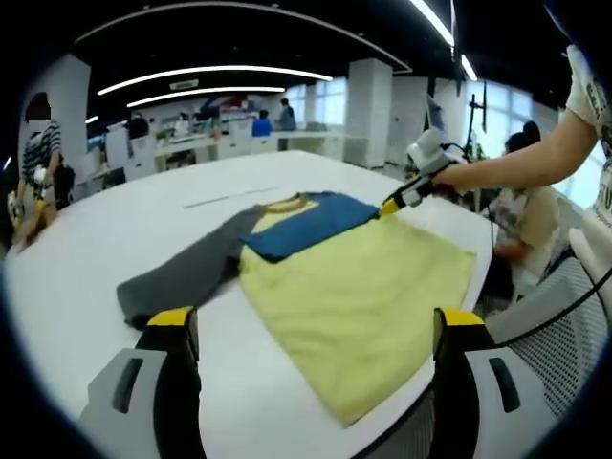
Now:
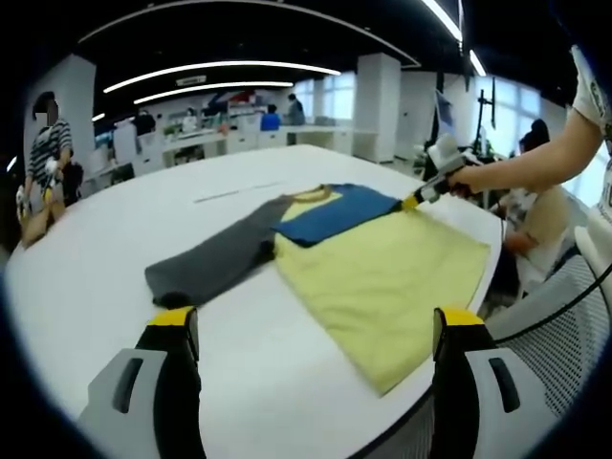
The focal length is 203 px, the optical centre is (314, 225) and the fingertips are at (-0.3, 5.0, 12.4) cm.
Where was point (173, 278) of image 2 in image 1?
[144, 297]
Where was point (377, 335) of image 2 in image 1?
[344, 360]
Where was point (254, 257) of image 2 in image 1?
[223, 272]
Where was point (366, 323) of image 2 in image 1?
[333, 348]
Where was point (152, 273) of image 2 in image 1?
[124, 291]
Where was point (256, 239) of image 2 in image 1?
[225, 253]
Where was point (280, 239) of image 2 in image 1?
[247, 253]
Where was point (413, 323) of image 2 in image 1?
[391, 340]
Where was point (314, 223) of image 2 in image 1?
[284, 235]
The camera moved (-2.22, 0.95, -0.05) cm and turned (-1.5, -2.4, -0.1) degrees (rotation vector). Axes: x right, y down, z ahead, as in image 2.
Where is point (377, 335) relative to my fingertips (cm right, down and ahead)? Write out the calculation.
Same point in image 1: (344, 360)
Lens distortion: too large to triangulate
Depth by eye ≈ 18.5 cm
Right of the camera ≈ 6.6 cm
Down from the camera ≈ 11.6 cm
From the fingertips = (right, down, depth) - fingertips = (6.6, 11.6, 18.5) - (-0.3, 5.0, 12.4) = (6.9, 6.6, 6.1) cm
Between the fingers? no
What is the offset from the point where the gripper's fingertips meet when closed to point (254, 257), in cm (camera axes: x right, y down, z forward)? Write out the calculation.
Same point in image 1: (223, 272)
Lens distortion: too large to triangulate
Depth by eye ≈ 28.2 cm
Right of the camera ≈ -8.6 cm
Down from the camera ≈ 4.6 cm
From the fingertips = (right, down, depth) - fingertips = (-8.6, 4.6, 28.2) - (-0.3, 5.0, 12.4) = (-8.3, -0.4, 15.8) cm
Between the fingers? no
